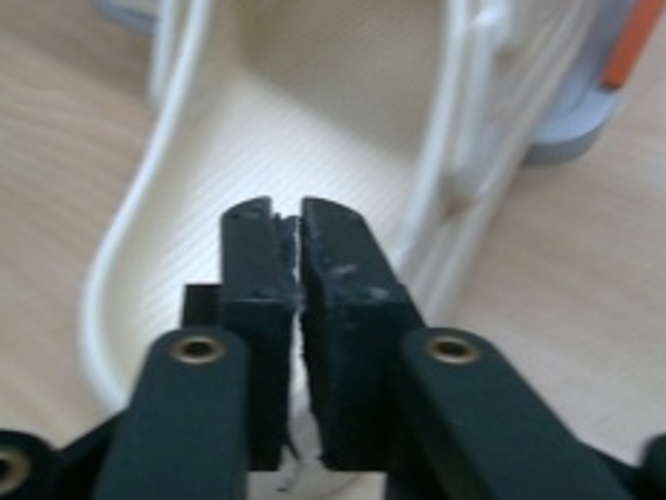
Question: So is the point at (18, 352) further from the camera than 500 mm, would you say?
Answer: No

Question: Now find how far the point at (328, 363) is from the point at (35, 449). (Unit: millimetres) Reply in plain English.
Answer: Straight-line distance, the point at (35, 449) to the point at (328, 363): 35 mm.

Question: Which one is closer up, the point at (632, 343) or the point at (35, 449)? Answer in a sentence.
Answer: Between the point at (632, 343) and the point at (35, 449), the one that comes first in depth is the point at (35, 449).

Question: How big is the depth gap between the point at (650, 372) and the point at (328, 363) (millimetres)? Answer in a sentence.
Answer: The depth of the point at (650, 372) exceeds that of the point at (328, 363) by 106 mm.

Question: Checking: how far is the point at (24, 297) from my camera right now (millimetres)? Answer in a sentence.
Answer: Along the camera's viewing axis, the point at (24, 297) is 209 mm out.

